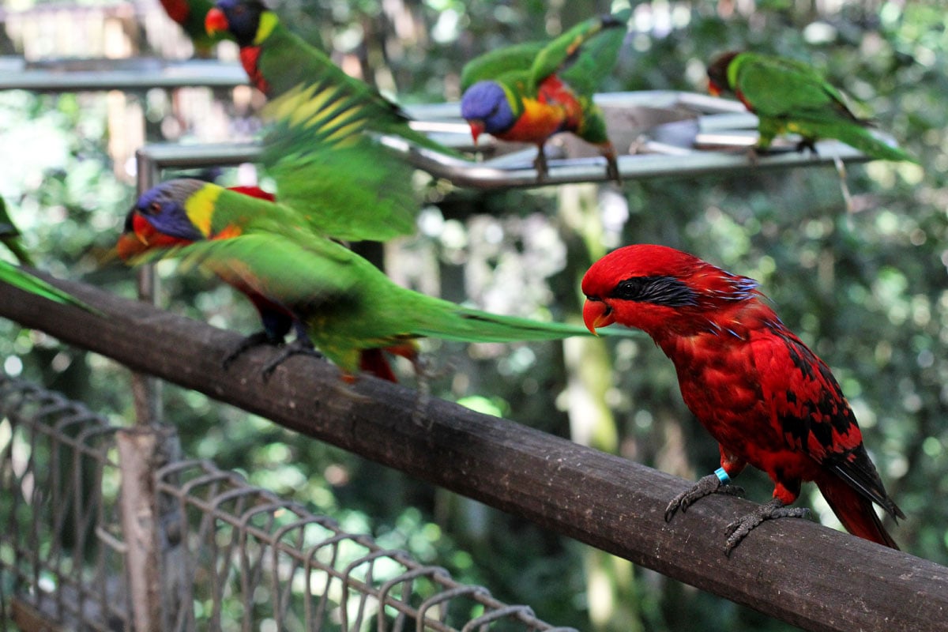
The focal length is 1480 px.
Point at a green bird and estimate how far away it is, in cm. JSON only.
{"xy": [310, 248], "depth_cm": 81.0}
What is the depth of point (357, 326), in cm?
83.6
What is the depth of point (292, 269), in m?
0.75
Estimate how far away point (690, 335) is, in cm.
74.8
